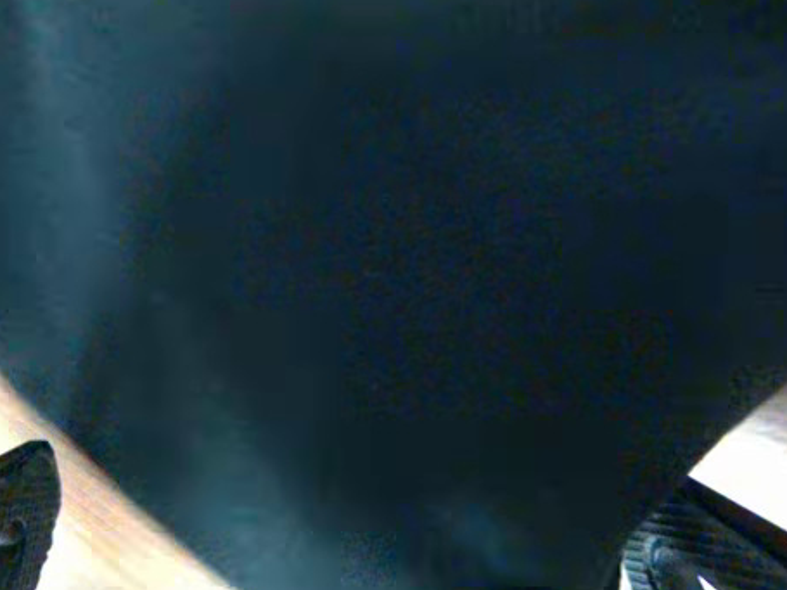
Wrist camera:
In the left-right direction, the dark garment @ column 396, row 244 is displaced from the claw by 1.3 cm right.
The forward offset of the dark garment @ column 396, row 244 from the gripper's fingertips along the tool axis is 4.3 cm.
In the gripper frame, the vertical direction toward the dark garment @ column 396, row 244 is up.
